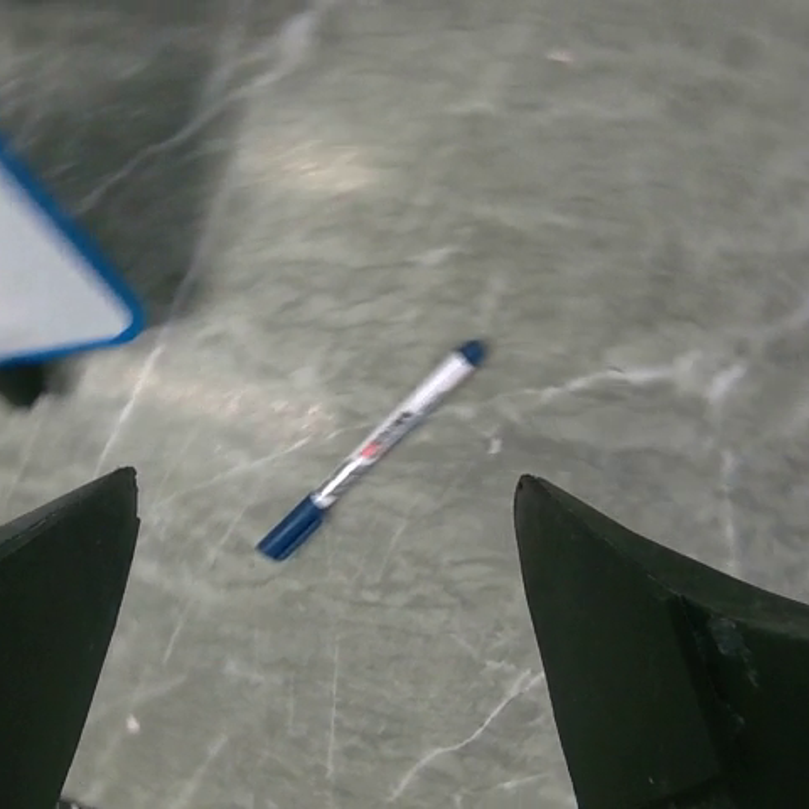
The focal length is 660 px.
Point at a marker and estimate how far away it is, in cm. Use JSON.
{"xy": [304, 521], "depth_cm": 30.5}
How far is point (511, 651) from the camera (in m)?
0.30
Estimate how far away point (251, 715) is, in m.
0.35
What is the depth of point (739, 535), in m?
0.27
